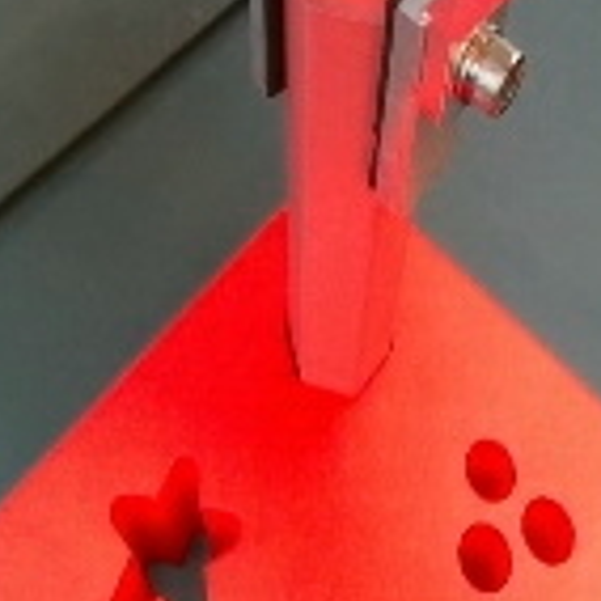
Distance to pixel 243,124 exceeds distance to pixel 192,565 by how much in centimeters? approximately 9.2 centimetres
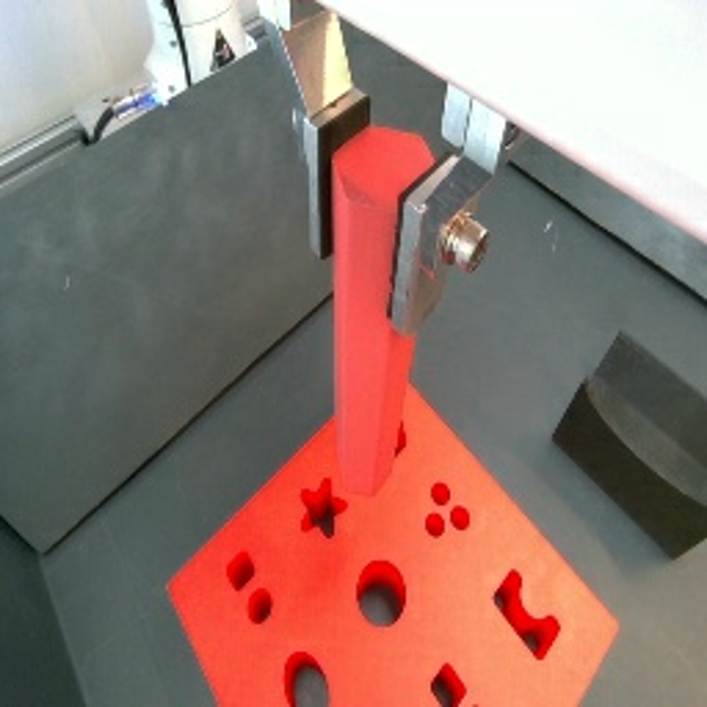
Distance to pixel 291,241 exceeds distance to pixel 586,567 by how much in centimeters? approximately 11.2 centimetres
